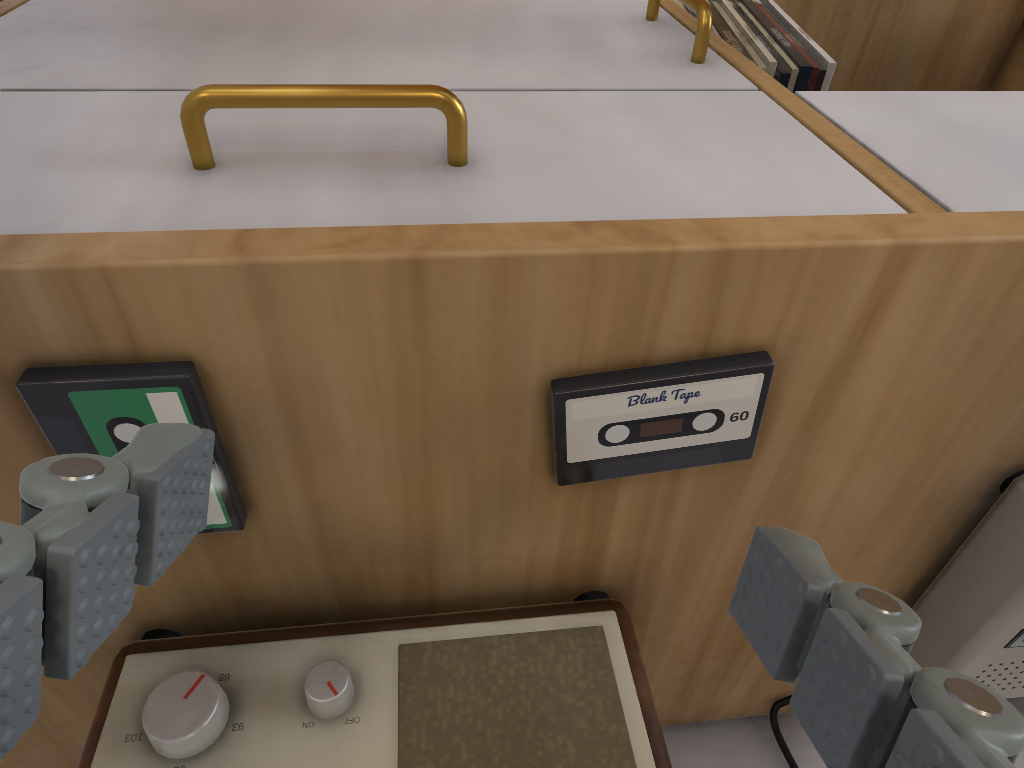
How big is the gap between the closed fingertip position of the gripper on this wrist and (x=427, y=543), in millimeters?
235

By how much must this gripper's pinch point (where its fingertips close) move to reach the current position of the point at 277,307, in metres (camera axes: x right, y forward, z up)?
(-0.085, 0.115, 0.060)

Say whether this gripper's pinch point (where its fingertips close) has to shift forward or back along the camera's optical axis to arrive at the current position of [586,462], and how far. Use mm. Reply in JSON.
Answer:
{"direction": "forward", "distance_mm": 179}

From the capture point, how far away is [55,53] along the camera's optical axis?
44.1 cm

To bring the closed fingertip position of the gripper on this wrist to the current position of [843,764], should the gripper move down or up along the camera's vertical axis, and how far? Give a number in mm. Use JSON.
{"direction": "down", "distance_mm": 31}

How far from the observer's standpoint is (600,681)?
36.7cm

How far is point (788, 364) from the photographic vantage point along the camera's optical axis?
31.4 centimetres

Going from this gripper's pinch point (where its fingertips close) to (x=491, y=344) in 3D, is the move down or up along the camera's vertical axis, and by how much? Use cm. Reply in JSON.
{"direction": "up", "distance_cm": 4.7}

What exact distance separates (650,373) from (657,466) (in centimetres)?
5.9

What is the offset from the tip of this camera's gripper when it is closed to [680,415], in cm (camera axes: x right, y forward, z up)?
(8.3, 16.6, 1.6)

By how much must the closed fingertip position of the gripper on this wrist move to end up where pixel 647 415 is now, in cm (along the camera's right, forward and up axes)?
(6.8, 16.3, 1.6)

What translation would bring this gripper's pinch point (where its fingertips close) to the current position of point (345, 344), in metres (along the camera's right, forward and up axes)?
(-0.063, 0.130, 0.047)

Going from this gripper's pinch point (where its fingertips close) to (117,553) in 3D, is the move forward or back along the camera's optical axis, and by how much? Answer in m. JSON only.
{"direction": "back", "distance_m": 0.043}

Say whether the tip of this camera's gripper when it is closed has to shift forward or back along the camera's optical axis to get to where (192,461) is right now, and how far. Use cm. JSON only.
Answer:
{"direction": "back", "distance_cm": 2.0}

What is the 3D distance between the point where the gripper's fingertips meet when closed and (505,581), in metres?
0.273

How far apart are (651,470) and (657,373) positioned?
0.199ft

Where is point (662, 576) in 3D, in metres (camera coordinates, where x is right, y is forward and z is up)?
(0.094, 0.422, -0.121)

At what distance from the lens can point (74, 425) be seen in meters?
0.273

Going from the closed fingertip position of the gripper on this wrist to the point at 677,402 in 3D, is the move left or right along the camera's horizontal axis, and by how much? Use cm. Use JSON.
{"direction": "right", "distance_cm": 8.1}

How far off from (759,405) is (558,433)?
0.095 metres
